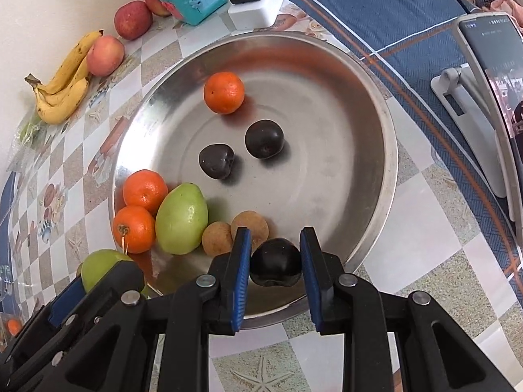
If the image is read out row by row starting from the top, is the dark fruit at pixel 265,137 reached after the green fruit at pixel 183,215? No.
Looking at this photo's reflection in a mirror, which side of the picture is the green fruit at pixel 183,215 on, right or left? Right.
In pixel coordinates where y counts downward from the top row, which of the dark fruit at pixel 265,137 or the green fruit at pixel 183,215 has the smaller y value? The dark fruit.
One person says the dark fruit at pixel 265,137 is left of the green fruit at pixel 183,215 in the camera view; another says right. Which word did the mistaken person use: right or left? Left.
